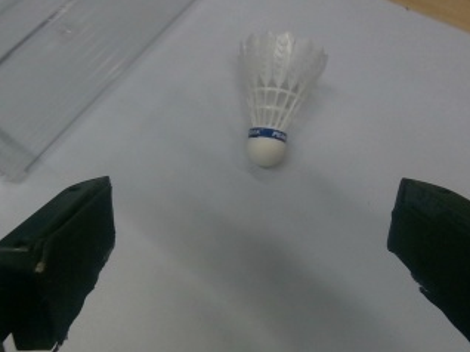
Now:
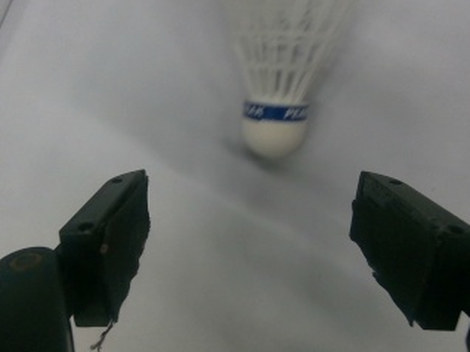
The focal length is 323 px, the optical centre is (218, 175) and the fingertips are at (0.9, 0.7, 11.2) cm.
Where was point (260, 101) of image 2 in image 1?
[259, 126]
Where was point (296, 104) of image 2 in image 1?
[279, 130]
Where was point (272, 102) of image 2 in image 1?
[266, 127]
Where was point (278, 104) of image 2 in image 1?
[269, 128]
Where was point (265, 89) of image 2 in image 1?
[261, 121]
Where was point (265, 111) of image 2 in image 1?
[261, 132]
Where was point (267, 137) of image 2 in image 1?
[261, 147]
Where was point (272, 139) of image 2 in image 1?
[264, 149]
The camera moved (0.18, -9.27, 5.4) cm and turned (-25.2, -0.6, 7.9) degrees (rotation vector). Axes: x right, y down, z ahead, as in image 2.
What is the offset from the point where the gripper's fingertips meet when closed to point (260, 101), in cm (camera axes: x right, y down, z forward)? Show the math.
Same point in image 1: (259, 126)
Lens distortion: small
Without the rotation = (259, 126) rotated by (25.2, 0.6, -7.9) degrees = (251, -48)
Parallax in y = -48 - 101 = -149 px
Pixels from centre = -48 - 175 = -223 px
Depth = (focal length · move down - pixels from centre · move ahead) / parallax = (323 · (-9.27) - (-223) · 5.4) / (-149) = (-2994.21 - (-1204.2)) / (-149) = -1790.01 / (-149) = 12.0 cm
Right of the camera = (x - centre x) · depth / focal length = (260 - 218) · 12.0 / 323 = 1.6 cm
Down from the camera = (y - centre y) · depth / focal length = (101 - 175) · 12.0 / 323 = -2.7 cm
From the fingertips = (right, down, depth) - fingertips = (1.6, -2.7, 12.0) - (0.9, 0.7, 11.2) = (0.7, -3.4, 0.8) cm
Between the fingers? no
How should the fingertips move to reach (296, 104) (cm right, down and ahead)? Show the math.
Same point in image 1: (279, 130)
Lens distortion: small
Without the rotation = (279, 130) rotated by (25.2, 0.6, -7.9) degrees = (275, -46)
Parallax in y = -46 - 104 = -150 px
Pixels from centre = -46 - 175 = -221 px
Depth = (focal length · move down - pixels from centre · move ahead) / parallax = (323 · (-9.27) - (-221) · 5.4) / (-150) = (-2994.21 - (-1193.4)) / (-150) = -1800.81 / (-150) = 12.0 cm
Right of the camera = (x - centre x) · depth / focal length = (296 - 218) · 12.0 / 323 = 2.9 cm
Down from the camera = (y - centre y) · depth / focal length = (104 - 175) · 12.0 / 323 = -2.6 cm
From the fingertips = (right, down, depth) - fingertips = (2.9, -2.6, 12.0) - (0.9, 0.7, 11.2) = (2.0, -3.3, 0.8) cm
Between the fingers? no
